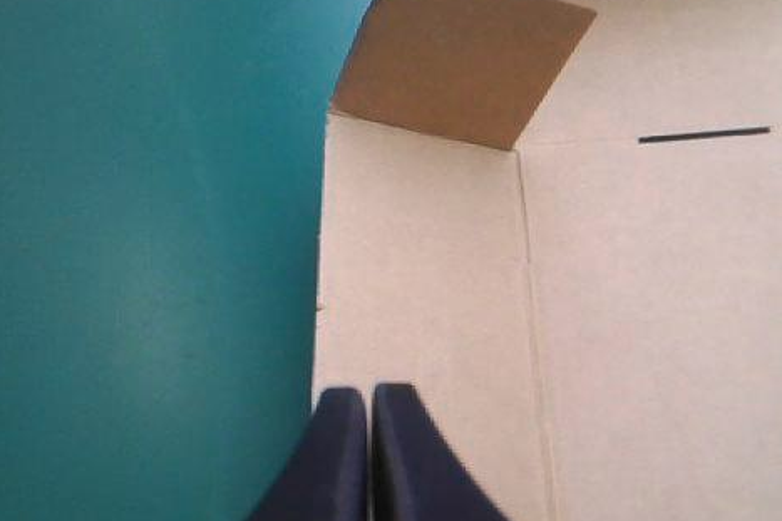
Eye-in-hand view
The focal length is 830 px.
[INFO] the box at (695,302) side relative to gripper (left/right): right
[INFO] the box distance to camera: 35.8 cm
